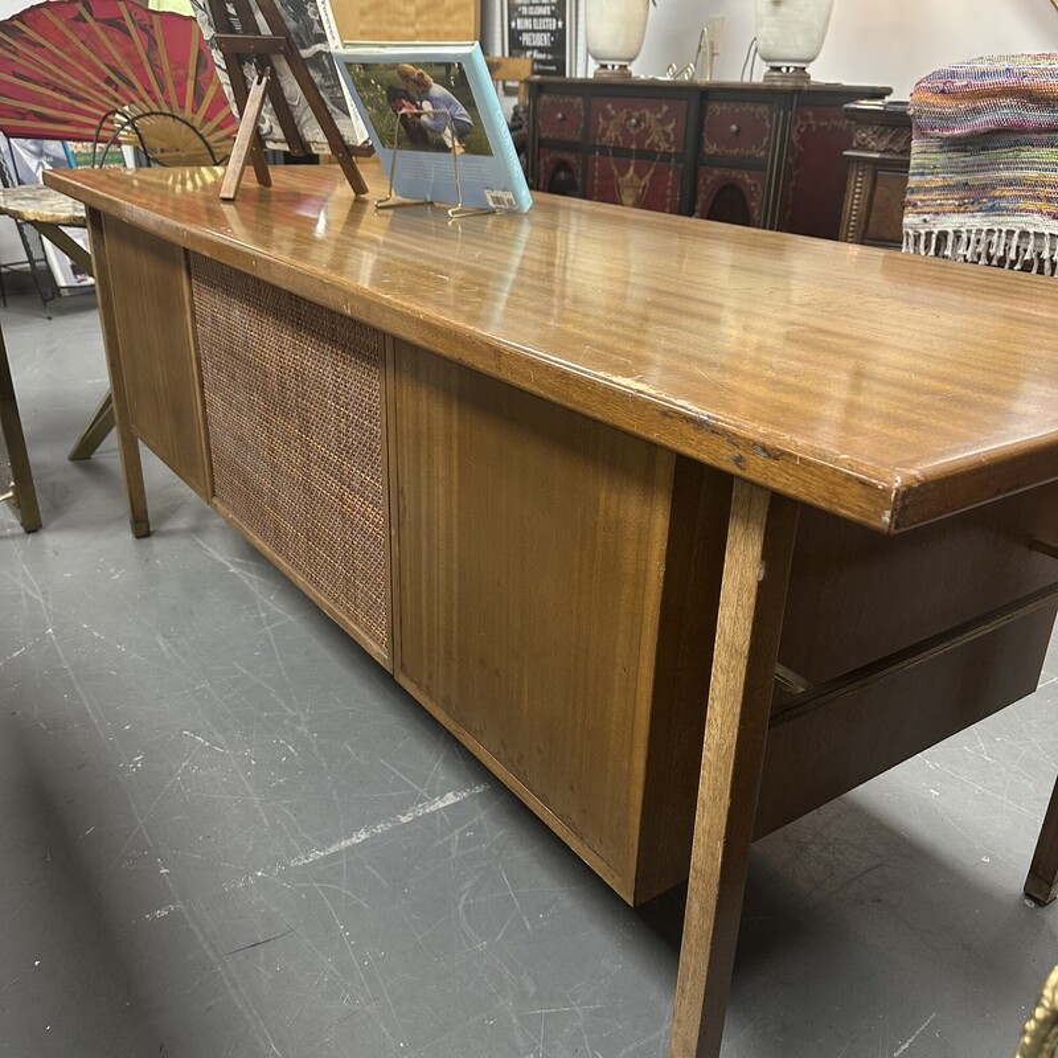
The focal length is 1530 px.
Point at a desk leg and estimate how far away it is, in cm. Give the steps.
Pixel: (118, 386)
Endpoints: (91, 209), (142, 534)
Size in pixels = sqrt((142 - 91)^2 + (534 - 209)^2) = 329 px
True size ≈ 66.6 cm
Depth = focal length * true size / size in pixels = 1530 * 66.6 / 329 = 309.7 cm
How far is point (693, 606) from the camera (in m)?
1.73
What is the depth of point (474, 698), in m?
2.06
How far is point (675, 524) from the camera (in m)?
1.69
